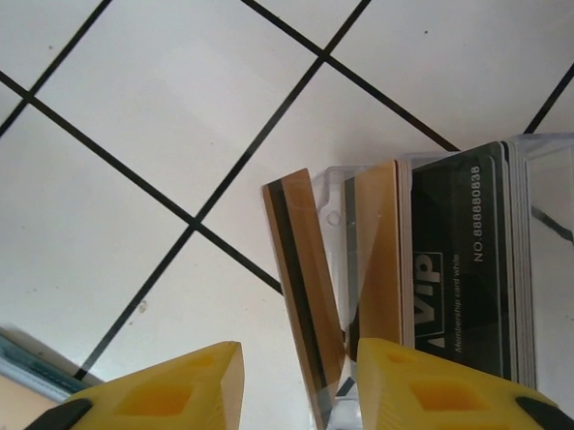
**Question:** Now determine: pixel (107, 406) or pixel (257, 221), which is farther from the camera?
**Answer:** pixel (257, 221)

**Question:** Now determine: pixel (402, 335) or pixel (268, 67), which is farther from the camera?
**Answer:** pixel (268, 67)

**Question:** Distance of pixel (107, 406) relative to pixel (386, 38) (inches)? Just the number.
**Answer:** 7.2

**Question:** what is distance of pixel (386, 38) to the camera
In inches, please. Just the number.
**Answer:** 7.2

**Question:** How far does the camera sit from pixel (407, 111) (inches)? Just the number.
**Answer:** 7.1

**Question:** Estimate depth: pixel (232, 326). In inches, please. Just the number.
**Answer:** 6.8

